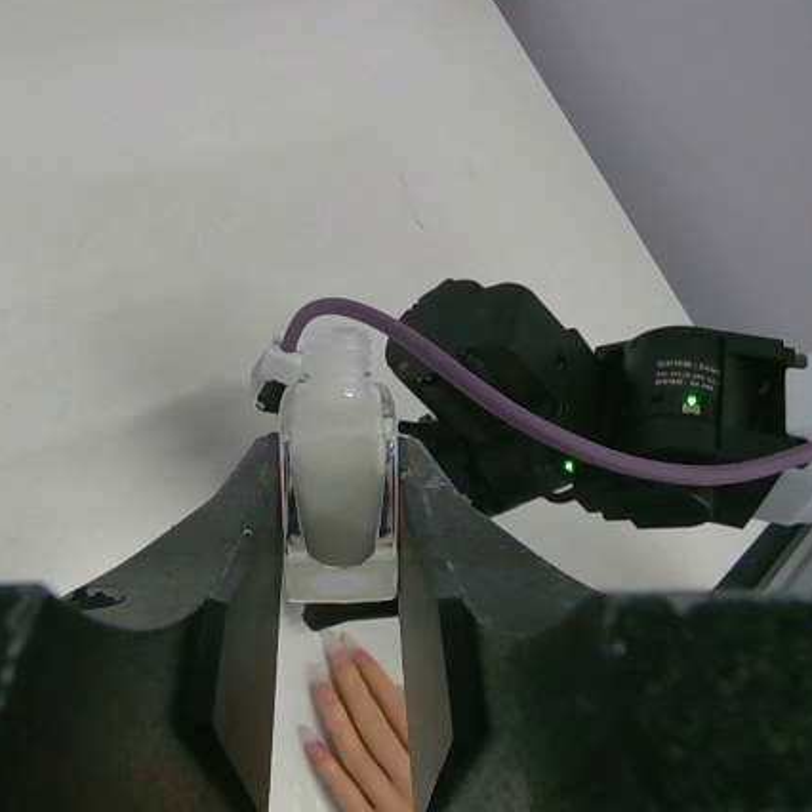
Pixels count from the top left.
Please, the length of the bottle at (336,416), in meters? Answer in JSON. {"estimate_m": 0.049}
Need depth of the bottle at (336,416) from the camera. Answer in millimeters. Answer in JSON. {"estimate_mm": 122}
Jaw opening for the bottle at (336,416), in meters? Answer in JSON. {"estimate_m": 0.019}
